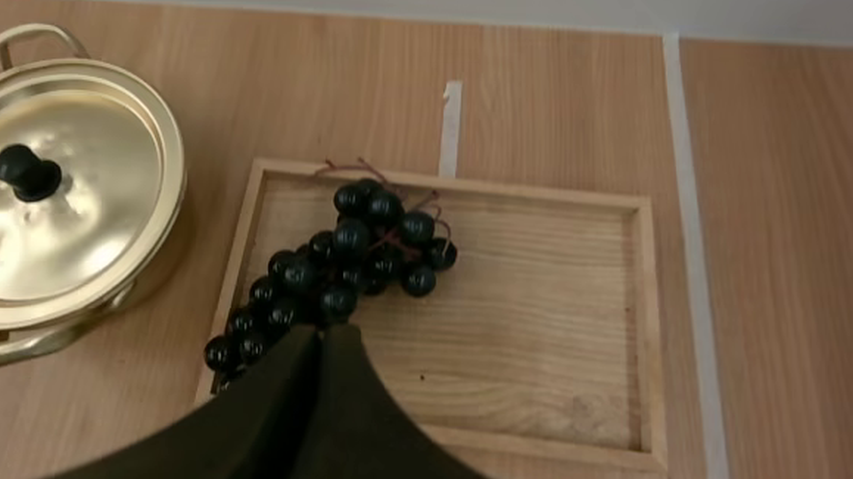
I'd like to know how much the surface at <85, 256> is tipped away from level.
6 deg
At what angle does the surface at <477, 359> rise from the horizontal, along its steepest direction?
0 deg
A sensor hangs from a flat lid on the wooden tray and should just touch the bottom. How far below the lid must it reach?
1.6 cm
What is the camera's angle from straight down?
20 deg
